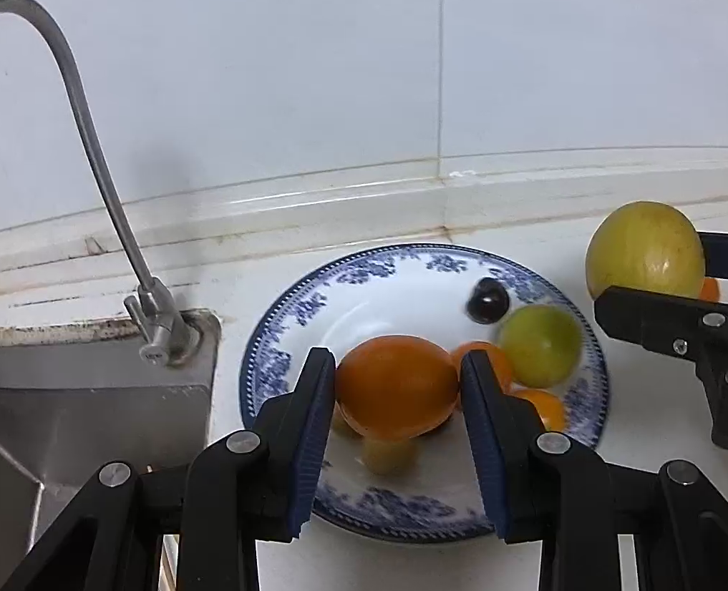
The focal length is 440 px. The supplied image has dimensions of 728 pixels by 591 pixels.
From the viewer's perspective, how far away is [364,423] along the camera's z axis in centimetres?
11.7

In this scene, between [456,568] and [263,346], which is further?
[263,346]

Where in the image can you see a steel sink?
(8, 450)

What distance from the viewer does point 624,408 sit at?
0.741 ft

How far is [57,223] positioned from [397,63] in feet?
1.06

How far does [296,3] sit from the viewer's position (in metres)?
0.24

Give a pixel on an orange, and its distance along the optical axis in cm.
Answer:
(398, 386), 11.4 cm

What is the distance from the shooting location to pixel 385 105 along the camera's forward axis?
0.30m

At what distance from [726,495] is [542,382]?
140mm

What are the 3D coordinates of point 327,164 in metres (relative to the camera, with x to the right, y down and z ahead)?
(-0.029, -0.100, 0.327)

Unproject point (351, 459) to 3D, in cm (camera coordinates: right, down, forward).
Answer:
(-0.7, 8.5, 21.8)

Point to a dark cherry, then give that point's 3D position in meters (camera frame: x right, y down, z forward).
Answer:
(489,300), at (0.079, 0.004, 0.272)

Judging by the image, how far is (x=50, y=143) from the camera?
0.28 meters

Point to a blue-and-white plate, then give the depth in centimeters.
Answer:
(299, 328), 28.6 centimeters

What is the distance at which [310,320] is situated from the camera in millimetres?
291

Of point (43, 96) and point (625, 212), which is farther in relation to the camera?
point (43, 96)

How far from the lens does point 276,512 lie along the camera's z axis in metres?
0.07

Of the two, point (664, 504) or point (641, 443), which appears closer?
point (664, 504)

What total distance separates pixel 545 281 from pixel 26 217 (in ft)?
1.47

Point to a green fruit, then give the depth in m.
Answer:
[540, 345], 0.220 m

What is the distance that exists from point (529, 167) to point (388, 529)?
30.0 centimetres

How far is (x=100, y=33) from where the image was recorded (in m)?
0.23
